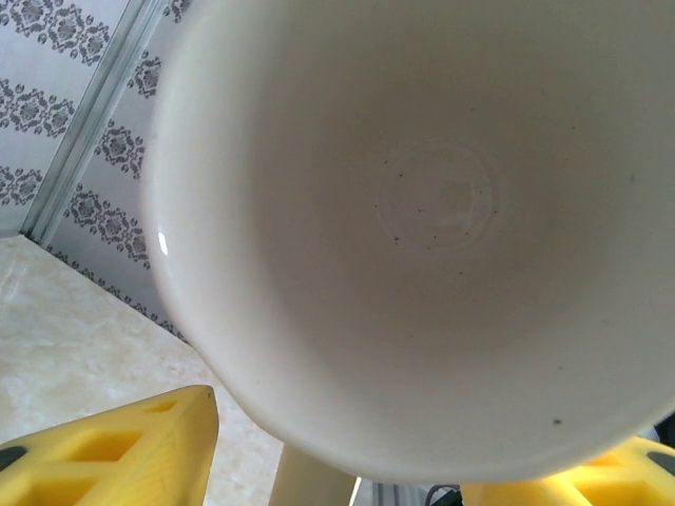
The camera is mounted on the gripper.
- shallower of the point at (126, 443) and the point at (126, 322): The point at (126, 443)
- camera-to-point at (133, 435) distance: 7.0 cm
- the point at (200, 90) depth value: 6.2 cm
